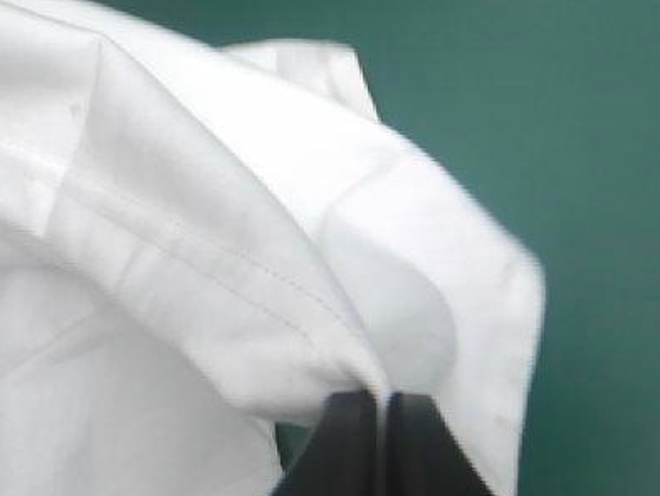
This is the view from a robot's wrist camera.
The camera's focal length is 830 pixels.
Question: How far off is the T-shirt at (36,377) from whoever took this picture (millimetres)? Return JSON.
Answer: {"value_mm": 246}

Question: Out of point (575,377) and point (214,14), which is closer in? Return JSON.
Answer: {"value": "point (575,377)"}

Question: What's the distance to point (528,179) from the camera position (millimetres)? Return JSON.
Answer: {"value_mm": 234}

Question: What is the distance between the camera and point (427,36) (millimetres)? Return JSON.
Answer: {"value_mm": 245}

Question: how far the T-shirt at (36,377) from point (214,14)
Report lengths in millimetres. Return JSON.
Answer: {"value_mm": 120}

